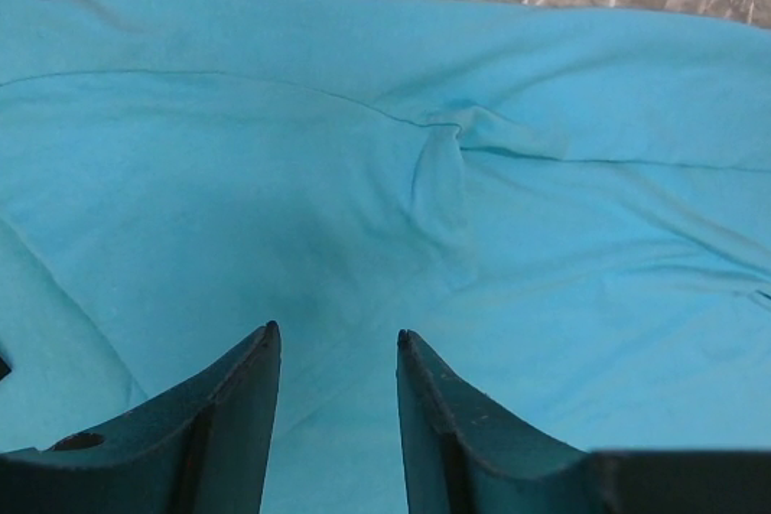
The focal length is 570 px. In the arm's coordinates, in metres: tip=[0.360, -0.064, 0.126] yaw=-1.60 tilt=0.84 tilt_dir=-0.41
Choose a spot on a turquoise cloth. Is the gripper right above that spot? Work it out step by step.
Turquoise cloth: pixel (573, 195)
Spot straight below the gripper: (253, 288)
Gap right in the image ≈ 0.174 m
Gap up in the image ≈ 0.043 m
Image right, in the arm's axes = (cos(yaw), sin(yaw)) = (cos(-1.60), sin(-1.60)) = (-0.029, -1.000)
Image up, in the arm's axes = (-sin(yaw), cos(yaw)) = (1.000, -0.029)
Move = gap right × image right + gap up × image up = 0.174 × (-0.029, -1.000) + 0.043 × (1.000, -0.029) = (0.038, -0.175) m
New position = tip + move = (0.360, -0.064) + (0.038, -0.175) = (0.398, -0.239) m
Length of the move = √(0.038² + (-0.175)²) = 0.179 m
Lined up (within 0.02 m)? 0.179 ≥ 0.02, so no
